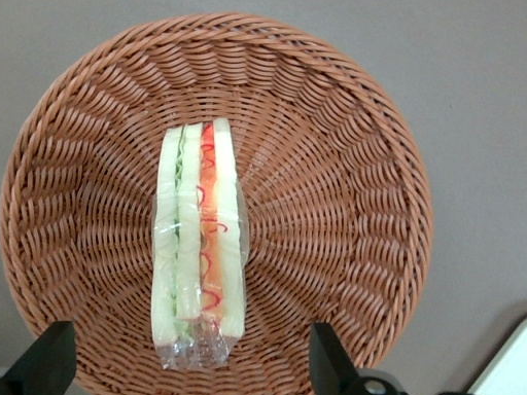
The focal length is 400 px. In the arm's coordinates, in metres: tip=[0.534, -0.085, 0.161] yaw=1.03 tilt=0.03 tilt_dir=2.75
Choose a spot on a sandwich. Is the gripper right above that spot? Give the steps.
Sandwich: at (199, 239)
Where the gripper would land: (201, 292)
Gap right in the picture ≈ -0.001 m
Gap up in the picture ≈ 0.024 m
Picture right, in the arm's axes = (cos(yaw), sin(yaw)) = (cos(1.03), sin(1.03)) = (0.515, 0.857)
Picture up, in the arm's axes = (-sin(yaw), cos(yaw)) = (-0.857, 0.515)
Move = gap right × picture right + gap up × picture up = -0.001 × (0.515, 0.857) + 0.024 × (-0.857, 0.515) = (-0.021, 0.012) m
New position = tip + move = (0.534, -0.085) + (-0.021, 0.012) = (0.513, -0.073) m
Distance to move = √((-0.021)² + 0.012²) = 0.024 m
Lined up (within 0.02 m)? 0.024 ≥ 0.02, so no
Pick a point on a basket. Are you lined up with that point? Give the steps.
Basket: at (336, 185)
Where the gripper would land: (201, 292)
Gap right in the picture ≈ 0.097 m
Gap up in the picture ≈ 0.042 m
Picture right, in the arm's axes = (cos(yaw), sin(yaw)) = (cos(1.03), sin(1.03)) = (0.515, 0.857)
Picture up, in the arm's axes = (-sin(yaw), cos(yaw)) = (-0.857, 0.515)
Move = gap right × picture right + gap up × picture up = 0.097 × (0.515, 0.857) + 0.042 × (-0.857, 0.515) = (0.014, 0.105) m
New position = tip + move = (0.534, -0.085) + (0.014, 0.105) = (0.548, 0.020) m
Distance to move = √(0.014² + 0.105²) = 0.106 m
Lined up (within 0.02 m)? 0.106 ≥ 0.02, so no
